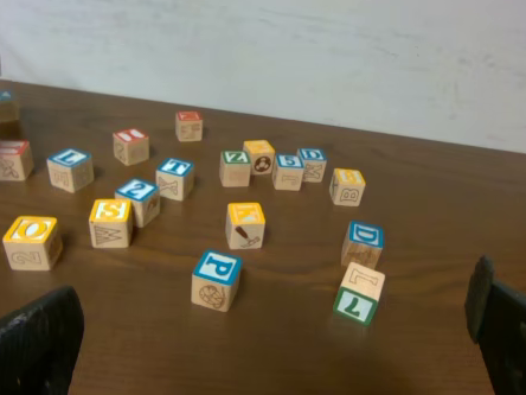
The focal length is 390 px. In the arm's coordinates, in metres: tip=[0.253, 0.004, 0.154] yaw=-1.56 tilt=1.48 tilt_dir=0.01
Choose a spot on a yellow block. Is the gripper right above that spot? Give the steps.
Yellow block: pixel (245, 211)
Where the gripper would land: below the image
Offset right in the image ≈ -0.012 m
Offset up in the image ≈ 0.220 m
Image right, in the arm's axes = (cos(yaw), sin(yaw)) = (cos(-1.56), sin(-1.56)) = (0.011, -1.000)
Image up, in the arm's axes = (-sin(yaw), cos(yaw)) = (1.000, 0.011)
Move = offset right × image right + offset up × image up = -0.012 × (0.011, -1.000) + 0.220 × (1.000, 0.011) = (0.220, 0.014) m
Target = tip + move = (0.253, 0.004) + (0.220, 0.014) = (0.473, 0.018) m
Distance to move = √(0.220² + 0.014²) = 0.220 m
Lined up (within 0.02 m)? 0.220 ≥ 0.02, so no
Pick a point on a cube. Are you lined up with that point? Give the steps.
Cube: pixel (219, 266)
Where the gripper would land: below the image
Offset right in the image ≈ -0.026 m
Offset up in the image ≈ 0.152 m
Image right, in the arm's axes = (cos(yaw), sin(yaw)) = (cos(-1.56), sin(-1.56)) = (0.011, -1.000)
Image up, in the arm's axes = (-sin(yaw), cos(yaw)) = (1.000, 0.011)
Move = offset right × image right + offset up × image up = -0.026 × (0.011, -1.000) + 0.152 × (1.000, 0.011) = (0.152, 0.028) m
Target = tip + move = (0.253, 0.004) + (0.152, 0.028) = (0.405, 0.032) m
Distance to move = √(0.152² + 0.028²) = 0.155 m
Lined up (within 0.02 m)? 0.155 ≥ 0.02, so no
